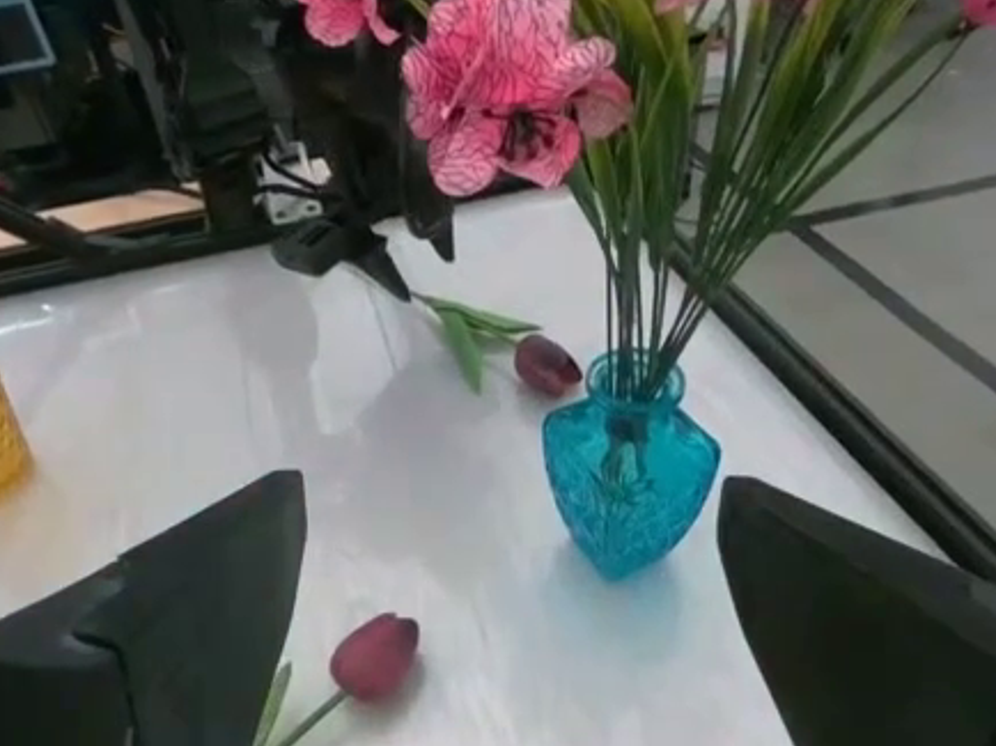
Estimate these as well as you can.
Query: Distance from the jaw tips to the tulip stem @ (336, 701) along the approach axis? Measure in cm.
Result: about 18.6 cm
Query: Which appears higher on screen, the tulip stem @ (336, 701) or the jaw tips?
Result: the jaw tips
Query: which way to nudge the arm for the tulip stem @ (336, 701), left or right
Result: left
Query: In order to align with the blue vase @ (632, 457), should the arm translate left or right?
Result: right
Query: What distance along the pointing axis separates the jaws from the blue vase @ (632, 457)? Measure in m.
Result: about 0.224 m
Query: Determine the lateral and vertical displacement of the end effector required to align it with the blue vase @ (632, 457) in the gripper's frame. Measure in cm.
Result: right by 7.7 cm, down by 10.8 cm
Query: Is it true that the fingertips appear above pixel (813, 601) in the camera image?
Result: yes
